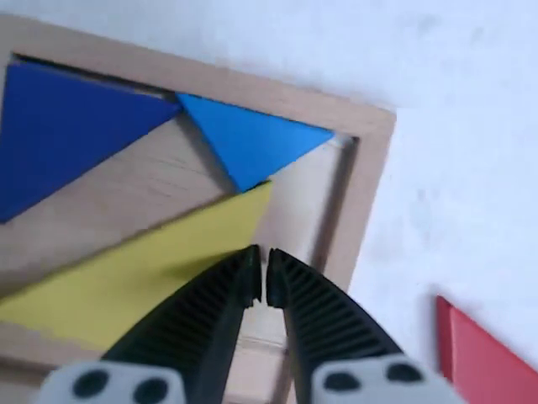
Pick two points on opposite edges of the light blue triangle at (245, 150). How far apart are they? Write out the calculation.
True size ≈ 2.4 cm
Edges: (237, 188), (255, 112)
Size in pixels = √((255 - 237)² + (188 - 112)²) = 78 px
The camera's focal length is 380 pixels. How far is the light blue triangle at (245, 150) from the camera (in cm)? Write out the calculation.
Depth = focal length × true size / size in pixels = 380 × 2.4 / 78 = 11.7 cm
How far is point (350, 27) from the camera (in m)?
0.12
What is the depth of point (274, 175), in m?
0.13
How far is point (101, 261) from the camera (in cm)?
12.2
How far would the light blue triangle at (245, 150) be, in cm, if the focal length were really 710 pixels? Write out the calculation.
Depth = focal length × true size / size in pixels = 710 × 2.4 / 78 = 21.8 cm
